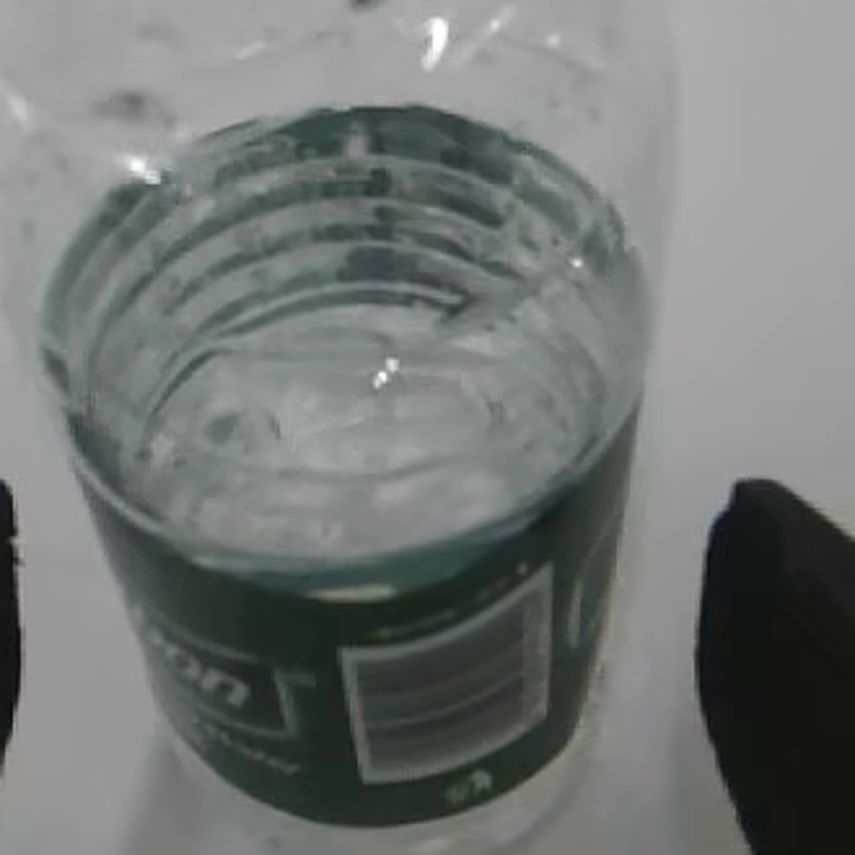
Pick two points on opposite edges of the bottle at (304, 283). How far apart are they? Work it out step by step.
Physical size ~ 12.1 cm
Edge pixels: (6, 283), (654, 283)
Size in the image = 654 - 6 = 648 px
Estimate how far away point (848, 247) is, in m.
0.23
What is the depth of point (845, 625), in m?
0.09
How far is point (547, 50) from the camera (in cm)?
28.1
